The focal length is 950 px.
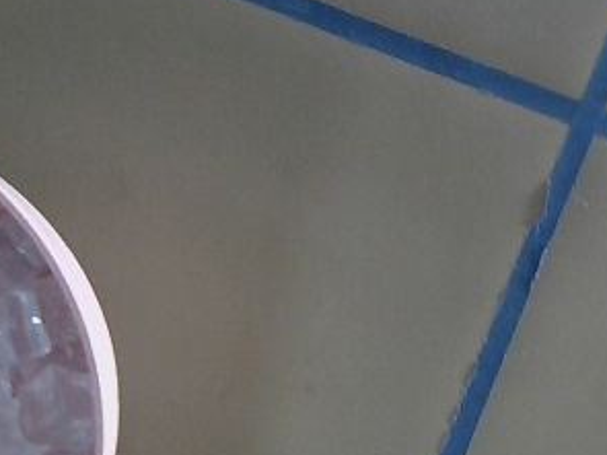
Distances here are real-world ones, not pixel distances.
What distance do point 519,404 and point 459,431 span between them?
2.6 centimetres

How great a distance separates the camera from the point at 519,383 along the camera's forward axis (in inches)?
14.64

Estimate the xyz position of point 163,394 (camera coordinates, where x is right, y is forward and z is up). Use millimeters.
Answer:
(-55, 386, -67)

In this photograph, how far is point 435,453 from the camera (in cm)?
37.6

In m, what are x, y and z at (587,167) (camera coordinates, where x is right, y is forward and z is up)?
(0.112, 0.367, 0.024)

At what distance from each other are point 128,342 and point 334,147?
11.3 centimetres

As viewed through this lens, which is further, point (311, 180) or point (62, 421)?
point (311, 180)

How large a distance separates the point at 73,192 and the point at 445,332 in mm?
157

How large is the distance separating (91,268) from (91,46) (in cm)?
8.7

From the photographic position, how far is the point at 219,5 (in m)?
0.380

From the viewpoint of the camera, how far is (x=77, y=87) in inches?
15.19

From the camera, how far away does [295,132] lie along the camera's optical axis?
1.240ft

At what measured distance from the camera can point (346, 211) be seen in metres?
0.377

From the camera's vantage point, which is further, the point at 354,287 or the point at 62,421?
the point at 354,287

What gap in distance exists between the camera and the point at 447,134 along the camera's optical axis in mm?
372

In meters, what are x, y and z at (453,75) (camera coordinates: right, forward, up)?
(0.059, 0.371, 0.060)

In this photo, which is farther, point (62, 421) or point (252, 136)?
point (252, 136)

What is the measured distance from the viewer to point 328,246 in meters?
0.378

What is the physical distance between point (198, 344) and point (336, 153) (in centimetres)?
9.4

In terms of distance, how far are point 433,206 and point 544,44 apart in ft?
0.252

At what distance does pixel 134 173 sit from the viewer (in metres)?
0.384
